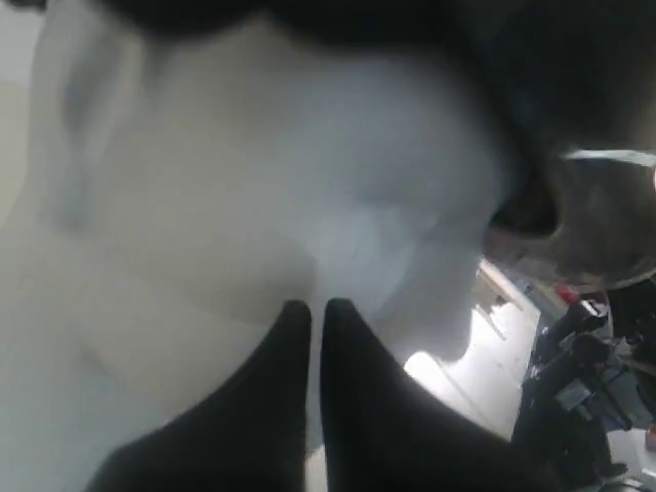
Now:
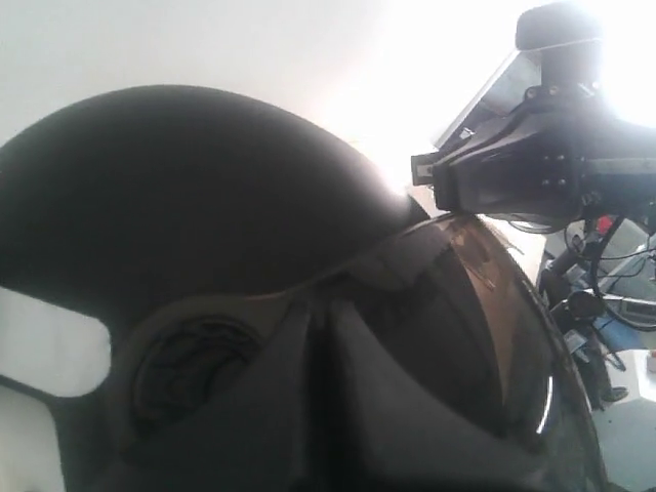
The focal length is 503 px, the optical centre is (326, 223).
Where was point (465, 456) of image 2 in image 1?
on the gripper
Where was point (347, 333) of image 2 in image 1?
on the gripper
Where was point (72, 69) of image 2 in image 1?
out of view
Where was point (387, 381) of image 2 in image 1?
on the gripper
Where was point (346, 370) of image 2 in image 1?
on the gripper
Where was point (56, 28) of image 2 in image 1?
out of view
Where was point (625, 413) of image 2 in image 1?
out of view
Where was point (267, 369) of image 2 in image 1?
on the gripper
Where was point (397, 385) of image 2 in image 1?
on the gripper
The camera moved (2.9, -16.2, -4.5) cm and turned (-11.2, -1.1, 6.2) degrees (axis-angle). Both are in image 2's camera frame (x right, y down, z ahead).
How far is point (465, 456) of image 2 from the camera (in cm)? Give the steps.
Same point in image 1: it moves with the camera, so can't triangulate
Estimated depth ≈ 5.7 cm
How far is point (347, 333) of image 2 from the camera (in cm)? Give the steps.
Same point in image 1: it moves with the camera, so can't triangulate
Estimated depth ≈ 9.7 cm
